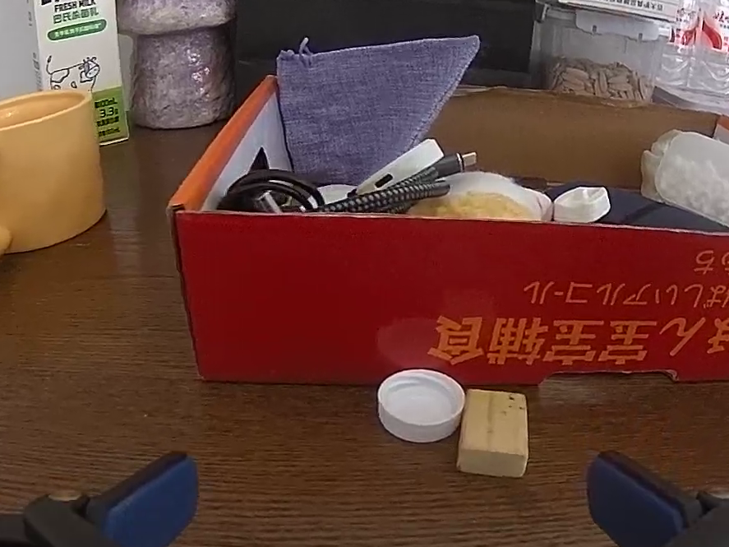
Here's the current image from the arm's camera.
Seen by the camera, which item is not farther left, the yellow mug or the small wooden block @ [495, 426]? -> The small wooden block.
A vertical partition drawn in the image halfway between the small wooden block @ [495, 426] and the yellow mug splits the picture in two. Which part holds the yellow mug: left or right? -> Left.
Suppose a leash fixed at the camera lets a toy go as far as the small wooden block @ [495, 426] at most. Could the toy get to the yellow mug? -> No.
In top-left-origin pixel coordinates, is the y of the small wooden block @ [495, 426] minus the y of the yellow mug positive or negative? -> Positive.
